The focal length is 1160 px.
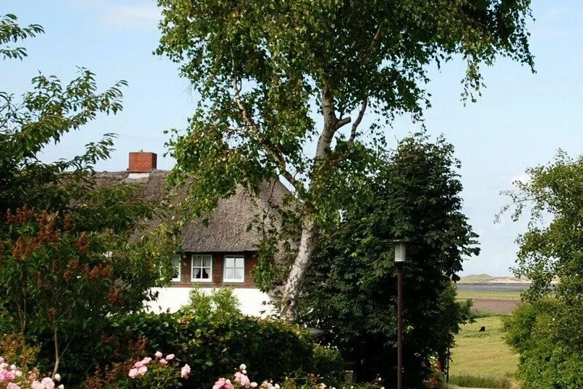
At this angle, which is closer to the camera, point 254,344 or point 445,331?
point 254,344

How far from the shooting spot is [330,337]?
27304mm

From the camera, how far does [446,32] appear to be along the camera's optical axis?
2170cm

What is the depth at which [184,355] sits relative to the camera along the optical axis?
1515 centimetres

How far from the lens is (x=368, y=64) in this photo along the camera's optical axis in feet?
74.2

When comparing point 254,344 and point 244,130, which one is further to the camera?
point 244,130

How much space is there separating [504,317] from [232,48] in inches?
1701

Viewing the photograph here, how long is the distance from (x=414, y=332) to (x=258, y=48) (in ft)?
26.8

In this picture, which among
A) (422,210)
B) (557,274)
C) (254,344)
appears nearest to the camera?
(254,344)

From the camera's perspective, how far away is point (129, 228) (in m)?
18.2

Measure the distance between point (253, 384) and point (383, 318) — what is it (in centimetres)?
1345

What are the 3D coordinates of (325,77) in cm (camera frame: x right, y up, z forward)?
(66, 220, 2195)

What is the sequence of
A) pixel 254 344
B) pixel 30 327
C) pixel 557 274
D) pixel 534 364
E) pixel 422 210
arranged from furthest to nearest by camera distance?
pixel 534 364 → pixel 557 274 → pixel 422 210 → pixel 254 344 → pixel 30 327

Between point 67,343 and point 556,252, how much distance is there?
22868mm

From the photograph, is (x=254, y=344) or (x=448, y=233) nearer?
(x=254, y=344)

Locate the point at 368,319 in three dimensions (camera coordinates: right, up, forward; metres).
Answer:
(1.77, -2.87, 26.57)

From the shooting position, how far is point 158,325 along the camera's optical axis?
1487 centimetres

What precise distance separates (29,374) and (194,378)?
5305 millimetres

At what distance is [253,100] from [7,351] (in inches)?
479

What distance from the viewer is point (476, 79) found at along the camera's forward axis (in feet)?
75.7

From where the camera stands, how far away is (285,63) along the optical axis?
71.6 feet

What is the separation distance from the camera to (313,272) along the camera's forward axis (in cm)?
2799

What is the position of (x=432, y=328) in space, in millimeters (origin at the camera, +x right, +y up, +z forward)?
(3297, -3157, 26999)
